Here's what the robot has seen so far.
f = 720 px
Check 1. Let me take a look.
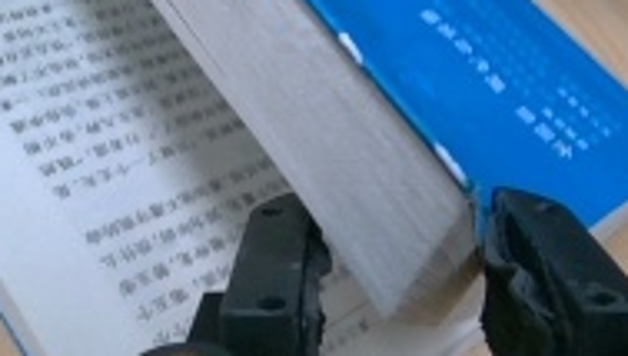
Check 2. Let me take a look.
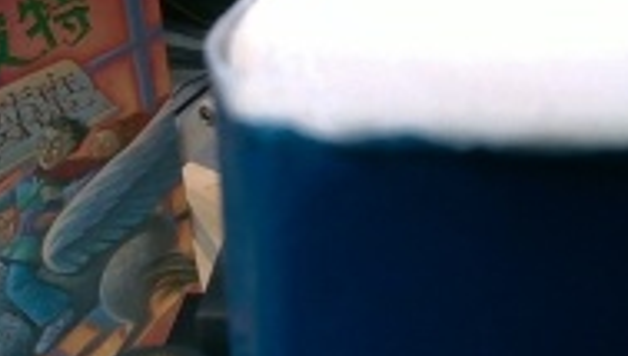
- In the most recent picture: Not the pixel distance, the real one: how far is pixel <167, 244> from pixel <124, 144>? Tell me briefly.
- About 6.9 cm, straight-line.
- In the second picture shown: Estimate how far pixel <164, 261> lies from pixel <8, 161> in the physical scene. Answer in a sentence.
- It's about 11.0 cm.
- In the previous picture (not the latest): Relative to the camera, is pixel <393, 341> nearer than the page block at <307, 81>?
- no
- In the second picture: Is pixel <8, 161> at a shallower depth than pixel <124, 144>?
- yes
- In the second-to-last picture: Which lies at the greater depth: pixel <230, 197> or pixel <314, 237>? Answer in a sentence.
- Pixel <230, 197> lies farther out.
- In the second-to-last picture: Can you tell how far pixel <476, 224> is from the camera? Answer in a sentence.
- I'd estimate 10.4 cm.
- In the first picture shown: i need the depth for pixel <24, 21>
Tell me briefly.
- Depth: 19.6 cm.
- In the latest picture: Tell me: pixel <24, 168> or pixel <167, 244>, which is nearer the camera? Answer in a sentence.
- The closer one is pixel <24, 168>.
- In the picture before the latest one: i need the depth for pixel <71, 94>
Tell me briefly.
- Close to 18.6 cm.
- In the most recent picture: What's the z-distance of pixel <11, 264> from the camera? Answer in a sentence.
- The depth is 27.7 cm.
